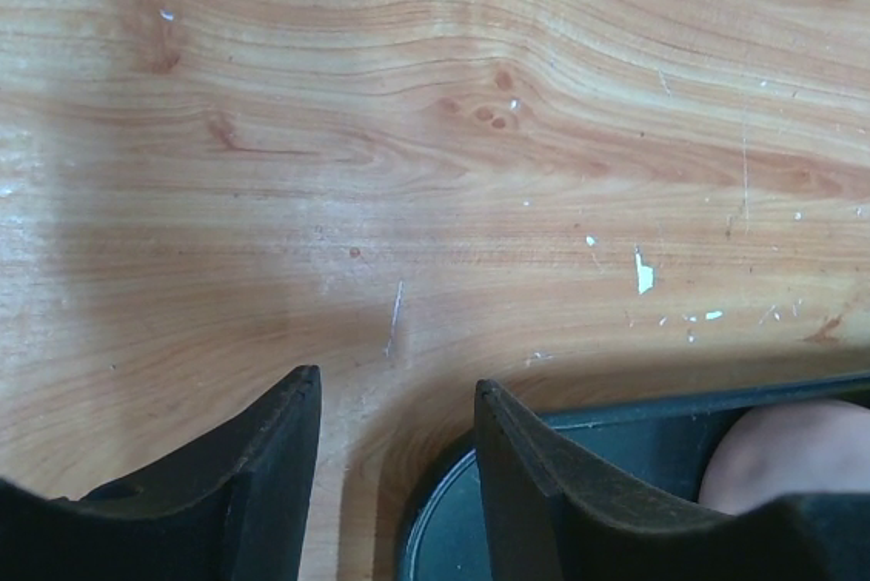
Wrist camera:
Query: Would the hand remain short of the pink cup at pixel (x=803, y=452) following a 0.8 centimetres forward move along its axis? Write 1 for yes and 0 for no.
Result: 1
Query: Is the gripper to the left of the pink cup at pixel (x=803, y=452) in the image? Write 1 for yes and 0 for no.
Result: 1
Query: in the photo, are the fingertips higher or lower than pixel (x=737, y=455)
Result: higher
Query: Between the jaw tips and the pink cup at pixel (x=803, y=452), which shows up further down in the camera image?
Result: the pink cup at pixel (x=803, y=452)
